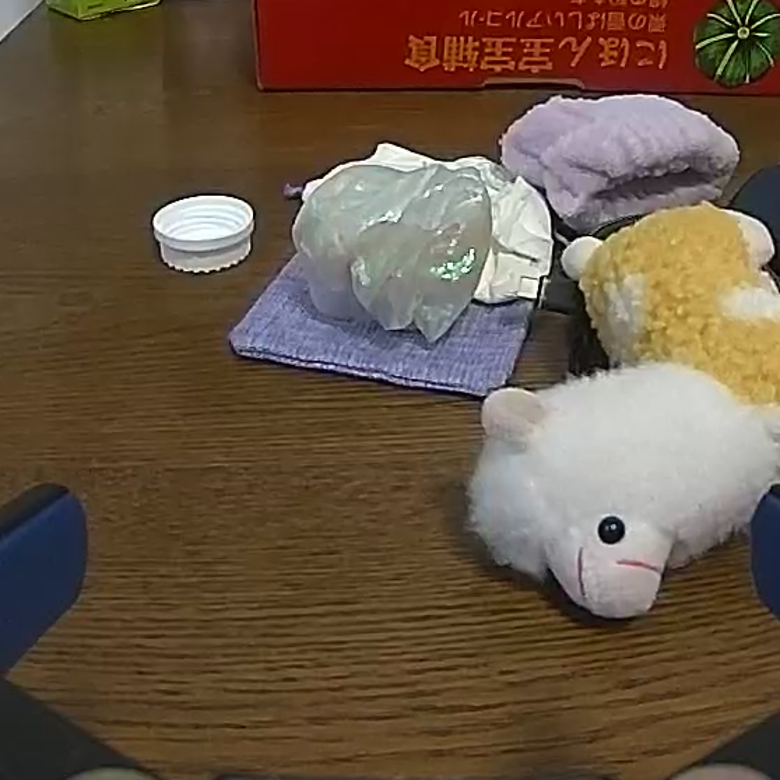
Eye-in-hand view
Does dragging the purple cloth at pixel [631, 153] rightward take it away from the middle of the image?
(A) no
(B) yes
(B)
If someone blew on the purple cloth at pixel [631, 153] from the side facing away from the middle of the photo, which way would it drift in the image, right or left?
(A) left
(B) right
(A)
